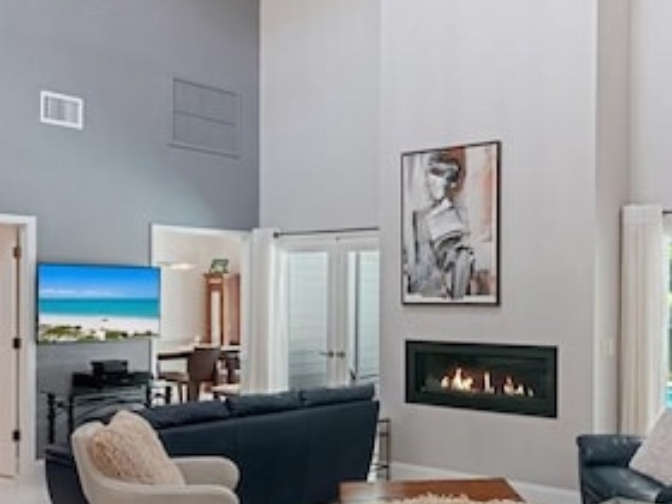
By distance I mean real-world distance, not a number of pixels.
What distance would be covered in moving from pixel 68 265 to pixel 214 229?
1.64 meters

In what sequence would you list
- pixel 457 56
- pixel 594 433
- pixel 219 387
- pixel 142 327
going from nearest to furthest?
pixel 594 433 < pixel 457 56 < pixel 142 327 < pixel 219 387

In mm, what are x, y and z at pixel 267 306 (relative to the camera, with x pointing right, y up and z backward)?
(-684, -593, -8596)

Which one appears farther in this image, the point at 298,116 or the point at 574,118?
the point at 298,116

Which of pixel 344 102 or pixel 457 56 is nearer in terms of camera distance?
pixel 457 56

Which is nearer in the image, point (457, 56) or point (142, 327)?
point (457, 56)

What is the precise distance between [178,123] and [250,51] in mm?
1265

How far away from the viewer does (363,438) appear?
5873 millimetres

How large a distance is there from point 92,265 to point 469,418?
3724 mm

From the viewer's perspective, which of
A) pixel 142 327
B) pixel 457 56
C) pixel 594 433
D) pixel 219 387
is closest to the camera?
pixel 594 433

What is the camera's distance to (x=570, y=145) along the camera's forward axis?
226 inches

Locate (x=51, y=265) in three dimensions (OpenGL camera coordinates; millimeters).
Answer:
(-2420, -147, -7360)

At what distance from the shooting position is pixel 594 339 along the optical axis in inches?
218

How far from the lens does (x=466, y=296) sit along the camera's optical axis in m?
6.30

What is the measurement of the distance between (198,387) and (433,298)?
3201 mm

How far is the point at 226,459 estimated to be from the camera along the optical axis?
4.86 metres

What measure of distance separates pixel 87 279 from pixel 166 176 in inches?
52.5

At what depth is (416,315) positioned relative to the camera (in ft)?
21.9

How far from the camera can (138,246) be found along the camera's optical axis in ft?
26.3

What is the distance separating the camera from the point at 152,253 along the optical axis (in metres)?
8.10

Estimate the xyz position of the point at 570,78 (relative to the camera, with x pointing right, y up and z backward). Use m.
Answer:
(1.72, 1.25, -5.78)

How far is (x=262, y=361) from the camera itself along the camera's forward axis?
8.53 m

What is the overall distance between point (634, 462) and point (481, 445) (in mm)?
1744
